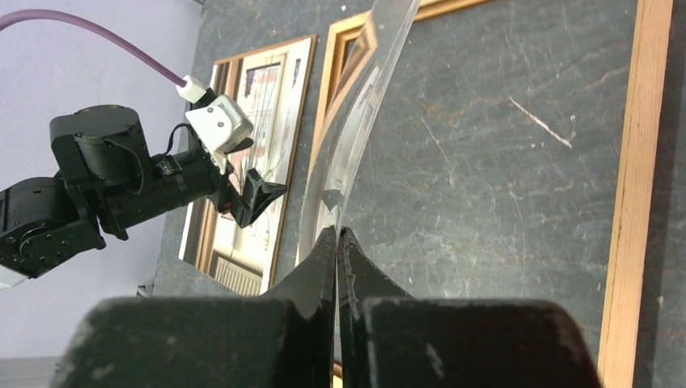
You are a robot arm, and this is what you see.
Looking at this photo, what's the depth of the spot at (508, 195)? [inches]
About 12.0 in.
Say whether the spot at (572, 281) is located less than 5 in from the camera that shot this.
No.
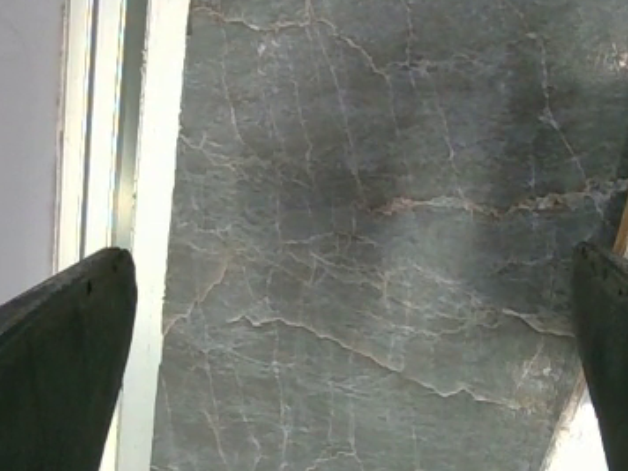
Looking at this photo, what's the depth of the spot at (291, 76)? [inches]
About 6.6 in.
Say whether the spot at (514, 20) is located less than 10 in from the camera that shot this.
Yes.
